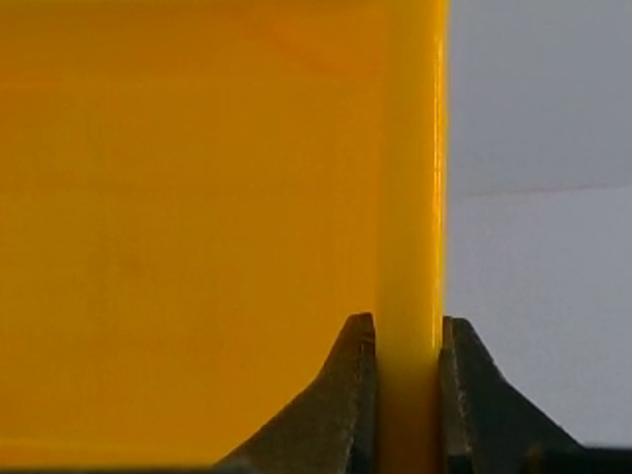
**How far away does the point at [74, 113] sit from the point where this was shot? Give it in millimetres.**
The camera is 196 millimetres from the point at [74, 113].

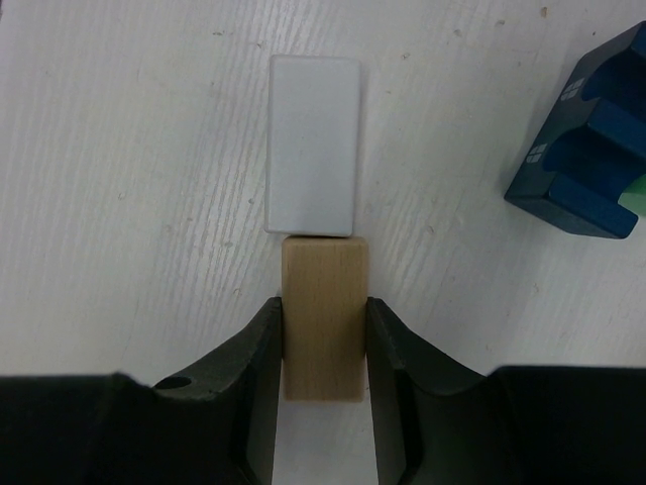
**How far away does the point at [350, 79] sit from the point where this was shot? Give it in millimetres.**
The camera is 132 millimetres from the point at [350, 79].

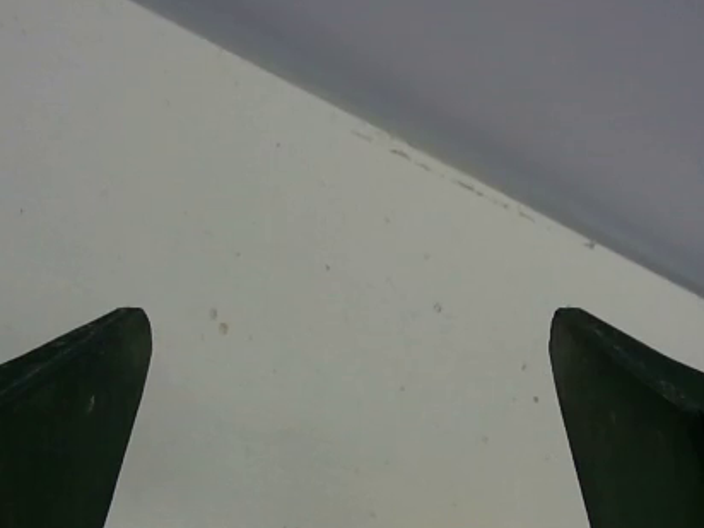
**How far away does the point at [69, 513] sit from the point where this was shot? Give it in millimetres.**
The camera is 116 millimetres from the point at [69, 513].

